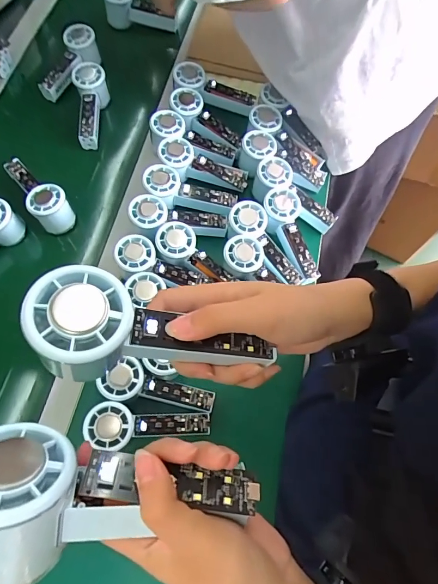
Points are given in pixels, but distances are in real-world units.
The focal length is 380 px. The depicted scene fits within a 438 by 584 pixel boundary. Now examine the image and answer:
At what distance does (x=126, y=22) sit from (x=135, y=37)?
0.162ft

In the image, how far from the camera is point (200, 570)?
191 millimetres

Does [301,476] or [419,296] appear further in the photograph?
[301,476]

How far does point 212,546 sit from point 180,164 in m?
0.532

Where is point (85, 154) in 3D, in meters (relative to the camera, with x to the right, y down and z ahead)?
(-0.239, -0.246, 0.689)

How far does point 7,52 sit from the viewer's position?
0.713 meters

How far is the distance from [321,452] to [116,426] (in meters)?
0.241

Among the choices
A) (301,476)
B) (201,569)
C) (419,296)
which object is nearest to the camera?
(201,569)

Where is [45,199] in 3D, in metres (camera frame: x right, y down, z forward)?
(-0.259, -0.138, 0.571)

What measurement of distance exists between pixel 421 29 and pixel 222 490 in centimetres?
71.6

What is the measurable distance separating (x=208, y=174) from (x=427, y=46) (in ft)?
1.368

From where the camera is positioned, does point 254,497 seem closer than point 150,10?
Yes

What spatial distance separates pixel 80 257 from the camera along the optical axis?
69.4cm

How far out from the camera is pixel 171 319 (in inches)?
9.63

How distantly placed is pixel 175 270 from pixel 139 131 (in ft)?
0.945

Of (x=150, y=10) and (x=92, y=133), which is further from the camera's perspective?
(x=150, y=10)

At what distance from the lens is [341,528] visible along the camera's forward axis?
0.246 meters

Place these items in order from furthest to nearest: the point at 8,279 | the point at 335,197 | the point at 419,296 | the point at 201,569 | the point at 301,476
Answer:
1. the point at 335,197
2. the point at 8,279
3. the point at 301,476
4. the point at 419,296
5. the point at 201,569

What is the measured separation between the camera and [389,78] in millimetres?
577

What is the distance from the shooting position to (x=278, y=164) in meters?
0.604

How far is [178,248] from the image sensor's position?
0.548 metres

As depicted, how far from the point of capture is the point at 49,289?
21.8cm

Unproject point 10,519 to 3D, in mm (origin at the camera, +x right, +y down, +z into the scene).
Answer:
(-89, 98, 164)
